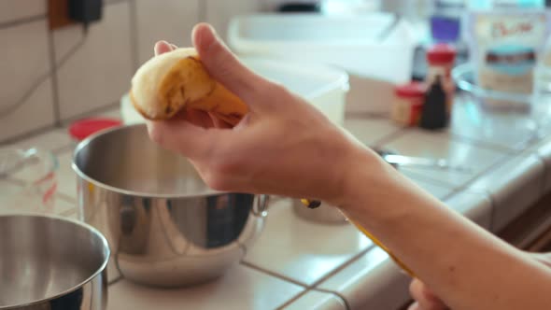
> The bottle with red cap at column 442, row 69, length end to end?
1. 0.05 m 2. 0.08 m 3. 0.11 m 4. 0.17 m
3.
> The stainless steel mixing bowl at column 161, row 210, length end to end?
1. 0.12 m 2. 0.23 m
2.
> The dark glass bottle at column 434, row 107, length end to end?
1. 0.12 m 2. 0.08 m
2.
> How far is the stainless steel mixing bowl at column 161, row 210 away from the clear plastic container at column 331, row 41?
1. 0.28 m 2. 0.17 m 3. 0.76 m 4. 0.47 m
3.
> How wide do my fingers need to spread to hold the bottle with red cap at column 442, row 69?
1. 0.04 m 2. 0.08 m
1.
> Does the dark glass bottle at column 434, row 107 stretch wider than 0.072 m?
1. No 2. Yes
1.
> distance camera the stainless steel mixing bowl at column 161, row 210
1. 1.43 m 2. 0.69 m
1.
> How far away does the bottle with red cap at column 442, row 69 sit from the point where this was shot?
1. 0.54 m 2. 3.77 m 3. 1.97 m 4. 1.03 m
3.
